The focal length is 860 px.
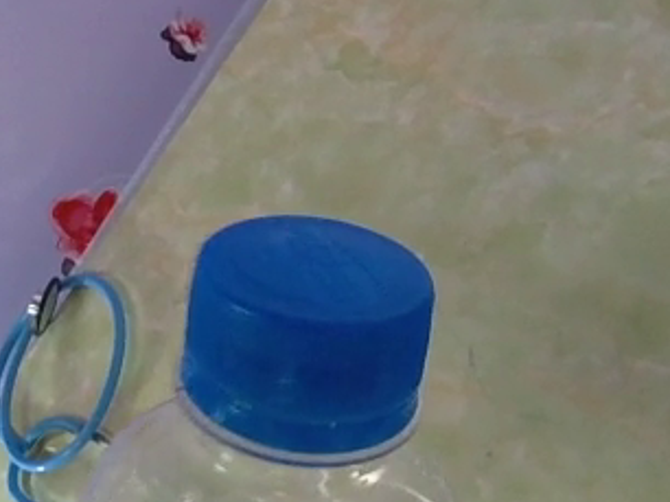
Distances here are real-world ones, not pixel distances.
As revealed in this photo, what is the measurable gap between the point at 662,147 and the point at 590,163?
34 millimetres

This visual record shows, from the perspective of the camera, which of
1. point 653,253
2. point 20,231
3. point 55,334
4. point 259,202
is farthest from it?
point 20,231

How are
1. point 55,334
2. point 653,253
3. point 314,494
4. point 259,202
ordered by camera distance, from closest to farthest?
point 314,494 < point 653,253 < point 259,202 < point 55,334

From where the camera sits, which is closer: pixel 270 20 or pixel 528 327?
pixel 528 327

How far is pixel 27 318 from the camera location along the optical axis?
620 mm

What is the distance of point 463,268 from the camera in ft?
1.532

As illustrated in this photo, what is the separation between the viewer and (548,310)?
1.420ft

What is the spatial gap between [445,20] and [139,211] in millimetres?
255

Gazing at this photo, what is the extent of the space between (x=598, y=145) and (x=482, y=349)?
0.121 meters

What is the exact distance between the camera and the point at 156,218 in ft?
2.005

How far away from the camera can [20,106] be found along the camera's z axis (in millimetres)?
626

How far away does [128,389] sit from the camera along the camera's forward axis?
0.553 meters

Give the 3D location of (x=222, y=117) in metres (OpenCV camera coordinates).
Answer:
(-0.084, -0.098, 0.622)

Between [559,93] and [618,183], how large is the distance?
0.068m

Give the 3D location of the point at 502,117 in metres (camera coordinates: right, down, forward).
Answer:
(0.092, -0.075, 0.496)

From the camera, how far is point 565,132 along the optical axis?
0.470 meters

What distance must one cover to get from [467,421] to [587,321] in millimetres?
75

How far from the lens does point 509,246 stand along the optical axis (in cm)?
45.9

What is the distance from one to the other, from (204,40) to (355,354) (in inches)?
26.08

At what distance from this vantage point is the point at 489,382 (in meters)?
0.433

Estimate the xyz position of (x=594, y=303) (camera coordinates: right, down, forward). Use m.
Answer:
(0.122, 0.025, 0.423)

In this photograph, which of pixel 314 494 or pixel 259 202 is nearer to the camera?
pixel 314 494

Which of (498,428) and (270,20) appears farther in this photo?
(270,20)
